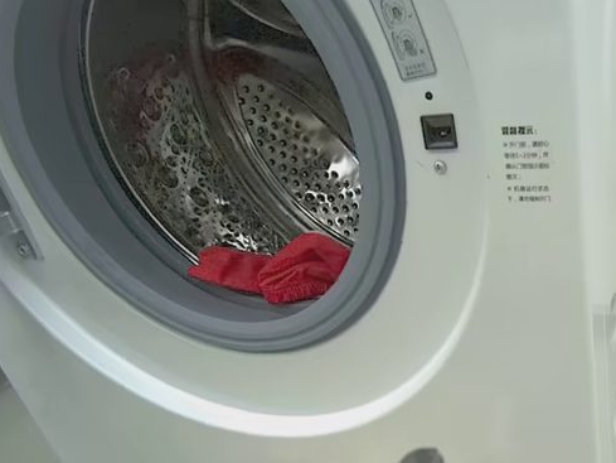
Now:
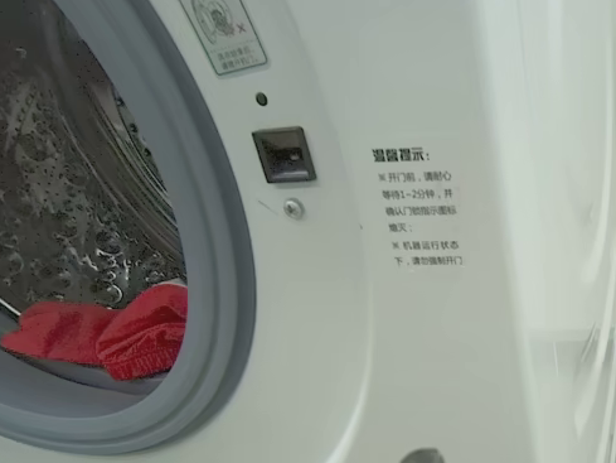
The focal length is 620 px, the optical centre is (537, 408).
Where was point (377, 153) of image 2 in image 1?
[504, 129]
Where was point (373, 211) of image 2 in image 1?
[497, 166]
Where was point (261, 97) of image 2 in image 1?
[428, 94]
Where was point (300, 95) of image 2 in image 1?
[456, 92]
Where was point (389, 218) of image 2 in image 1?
[507, 171]
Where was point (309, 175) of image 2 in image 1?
[453, 145]
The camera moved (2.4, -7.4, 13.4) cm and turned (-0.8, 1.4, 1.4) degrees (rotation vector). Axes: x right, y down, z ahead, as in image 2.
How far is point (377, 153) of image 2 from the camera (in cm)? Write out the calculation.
Match in image 1: (504, 129)
Lens distortion: small
Without the rotation = (504, 129) rotated by (0.8, -1.4, -1.4) degrees = (482, 119)
Shift in x = 482 − 377 = 105 px
Pixels from centre = 482 − 537 = -55 px
Depth = (focal length × move right − pixels from centre × move ahead) / shift = (620 × 2.4 − (-55) × 13.4) / 105 = (1488 − (-737)) / 105 = 2225 / 105 = 21.2 cm
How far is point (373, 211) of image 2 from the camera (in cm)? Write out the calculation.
Match in image 1: (497, 166)
Lens distortion: small
Without the rotation = (497, 166) rotated by (0.8, -1.4, -1.4) degrees = (475, 157)
Shift in x = 475 − 373 = 102 px
Pixels from centre = 475 − 537 = -62 px
Depth = (focal length × move right − pixels from centre × move ahead) / shift = (620 × 2.4 − (-62) × 13.4) / 102 = (1488 − (-830.8)) / 102 = 2318.8 / 102 = 22.7 cm
